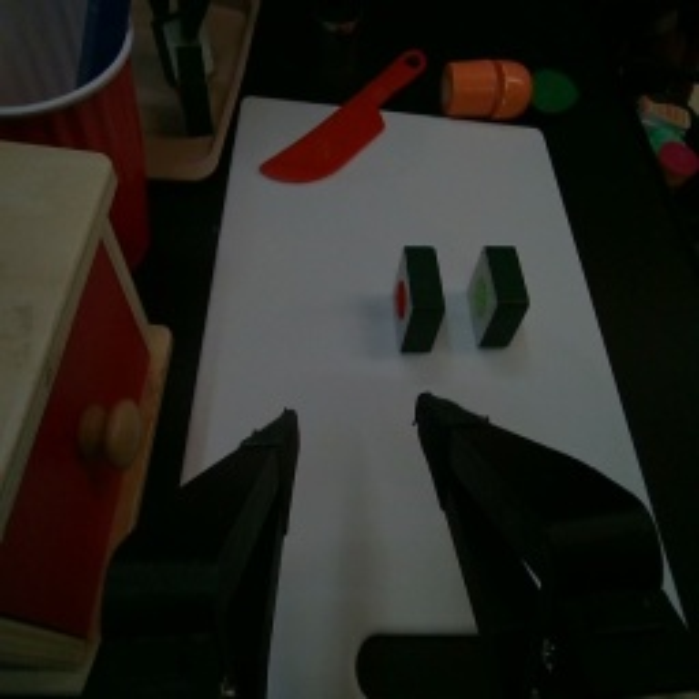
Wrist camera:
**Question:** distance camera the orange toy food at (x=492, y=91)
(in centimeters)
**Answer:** 34.7 cm

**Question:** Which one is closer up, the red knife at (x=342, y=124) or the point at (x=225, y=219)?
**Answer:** The point at (x=225, y=219)

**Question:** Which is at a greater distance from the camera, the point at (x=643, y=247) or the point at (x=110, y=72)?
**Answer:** The point at (x=643, y=247)

